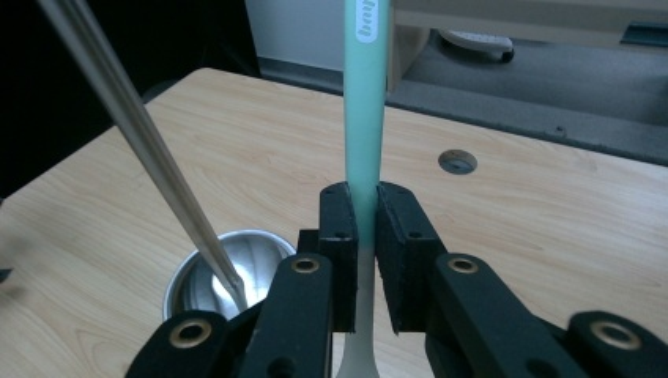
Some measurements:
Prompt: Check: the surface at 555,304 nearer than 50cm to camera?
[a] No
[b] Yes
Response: b

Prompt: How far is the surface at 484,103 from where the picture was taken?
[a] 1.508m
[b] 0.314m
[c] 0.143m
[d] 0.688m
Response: a

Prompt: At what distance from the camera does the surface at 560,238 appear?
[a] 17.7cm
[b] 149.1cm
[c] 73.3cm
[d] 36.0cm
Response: d

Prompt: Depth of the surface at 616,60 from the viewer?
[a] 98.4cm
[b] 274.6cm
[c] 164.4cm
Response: c

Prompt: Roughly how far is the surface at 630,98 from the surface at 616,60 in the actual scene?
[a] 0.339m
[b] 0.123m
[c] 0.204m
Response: a

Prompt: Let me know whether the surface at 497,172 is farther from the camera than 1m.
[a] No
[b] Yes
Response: a

